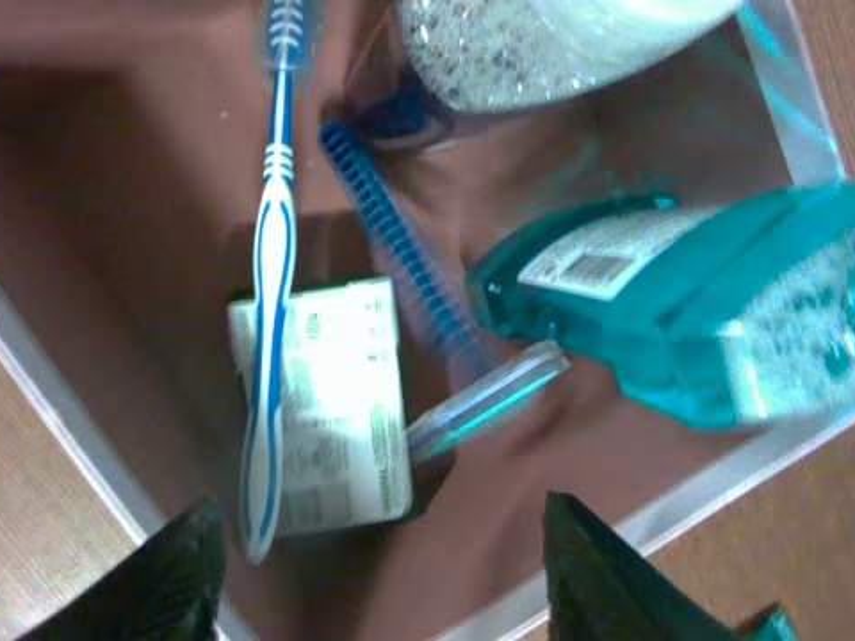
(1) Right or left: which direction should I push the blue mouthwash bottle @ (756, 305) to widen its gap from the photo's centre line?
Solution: right
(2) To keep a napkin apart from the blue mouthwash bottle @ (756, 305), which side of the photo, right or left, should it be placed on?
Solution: left
